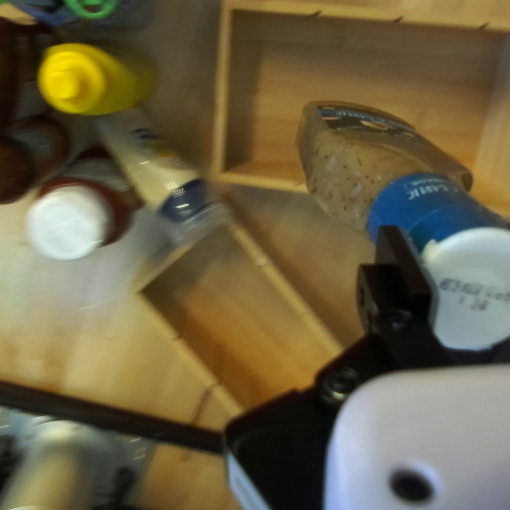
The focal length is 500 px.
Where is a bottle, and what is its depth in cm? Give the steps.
Location: (86, 204)
Opposite edges: (53, 178), (106, 245)
Apparent size = sqrt((106 - 53)^2 + (245 - 178)^2) = 85 px
Real size ≈ 6.6 cm
Distance = focal length * real size / apparent size = 500 * 6.6 / 85 = 38.8 cm
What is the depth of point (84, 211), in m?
0.358
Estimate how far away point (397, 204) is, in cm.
16.6
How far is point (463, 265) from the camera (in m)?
0.137
